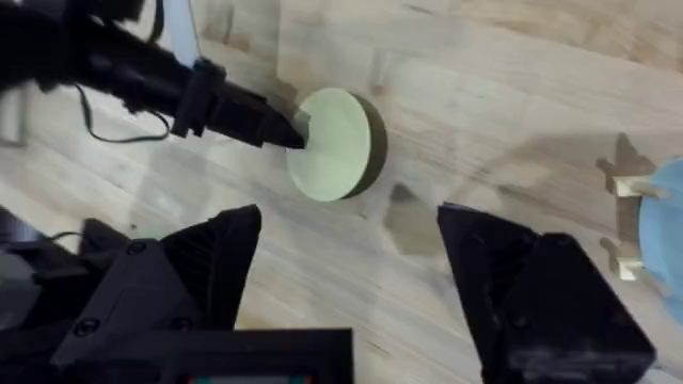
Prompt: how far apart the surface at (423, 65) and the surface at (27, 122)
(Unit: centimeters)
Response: Measured in 3D, the distance from the surface at (423, 65) to the surface at (27, 122) is 61.4 cm.

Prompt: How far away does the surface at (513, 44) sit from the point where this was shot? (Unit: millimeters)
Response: Seen from the camera, the surface at (513, 44) lies at a depth of 346 mm.

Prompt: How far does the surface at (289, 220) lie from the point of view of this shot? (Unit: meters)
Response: The surface at (289, 220) lies at roughly 0.443 m from the camera.

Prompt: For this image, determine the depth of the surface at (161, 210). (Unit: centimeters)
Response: Looking through the camera, the surface at (161, 210) is about 51.3 cm away.

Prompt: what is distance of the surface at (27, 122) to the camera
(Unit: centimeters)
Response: The distance from the camera to the surface at (27, 122) is 60.5 cm.

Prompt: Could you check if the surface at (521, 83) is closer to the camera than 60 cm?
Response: Yes

